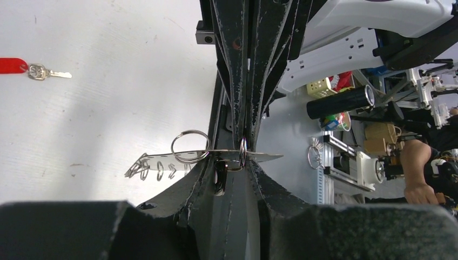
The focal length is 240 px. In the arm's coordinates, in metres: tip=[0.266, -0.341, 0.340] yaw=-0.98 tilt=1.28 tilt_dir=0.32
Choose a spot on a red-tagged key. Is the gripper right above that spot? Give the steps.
Red-tagged key: at (13, 66)
Spot straight below the gripper: (99, 186)
Error right in the picture ≈ -0.137 m
Error up in the picture ≈ 0.158 m
Picture right, in the arm's axes = (cos(yaw), sin(yaw)) = (cos(-0.98), sin(-0.98)) = (0.557, -0.830)
Picture up, in the arm's axes = (-sin(yaw), cos(yaw)) = (0.830, 0.557)
Move = error right × picture right + error up × picture up = -0.137 × (0.557, -0.830) + 0.158 × (0.830, 0.557) = (0.055, 0.202) m
Target = tip + move = (0.266, -0.341) + (0.055, 0.202) = (0.321, -0.139) m
Distance to move = √(0.055² + 0.202²) = 0.209 m
Lined up (within 0.02 m)? 0.209 ≥ 0.02, so no
